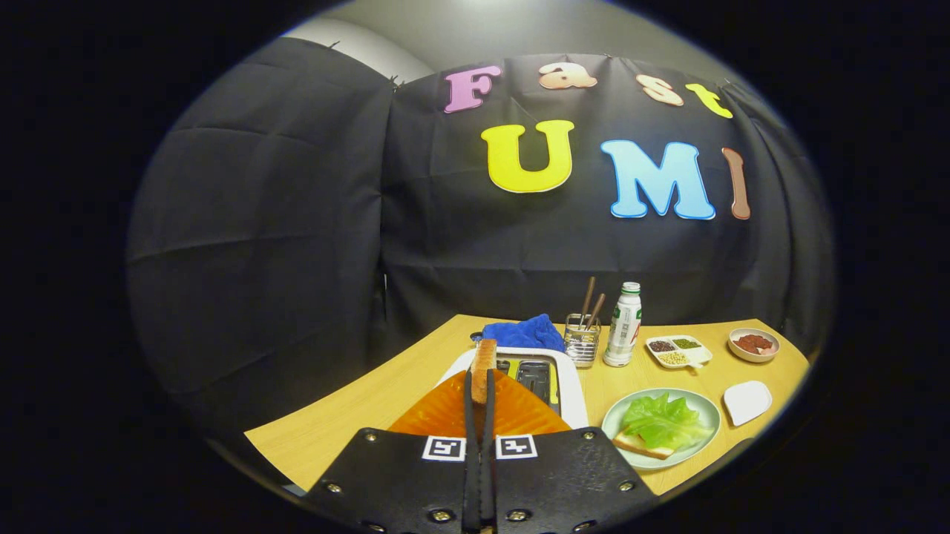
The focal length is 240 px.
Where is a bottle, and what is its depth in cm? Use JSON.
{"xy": [623, 325], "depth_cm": 41.0}
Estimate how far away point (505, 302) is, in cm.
77.6
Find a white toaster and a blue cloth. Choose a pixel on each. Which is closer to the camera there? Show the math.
White toaster: at (571, 392), depth ≈ 16.1 cm
Blue cloth: at (525, 333), depth ≈ 51.6 cm
Comparison: 16.1 < 51.6
Answer: white toaster
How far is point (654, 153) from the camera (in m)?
0.508
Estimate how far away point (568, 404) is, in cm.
14.6
